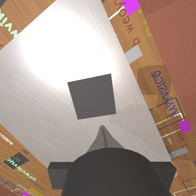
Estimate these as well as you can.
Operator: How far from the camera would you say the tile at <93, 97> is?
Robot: 20.7 cm from the camera.
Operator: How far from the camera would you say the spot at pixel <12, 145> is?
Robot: 25.4 cm from the camera.
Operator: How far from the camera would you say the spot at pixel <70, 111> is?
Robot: 22.1 cm from the camera.
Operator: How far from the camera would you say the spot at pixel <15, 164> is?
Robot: 28.2 cm from the camera.
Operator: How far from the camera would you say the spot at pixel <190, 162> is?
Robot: 29.0 cm from the camera.
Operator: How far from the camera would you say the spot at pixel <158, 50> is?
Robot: 18.5 cm from the camera.
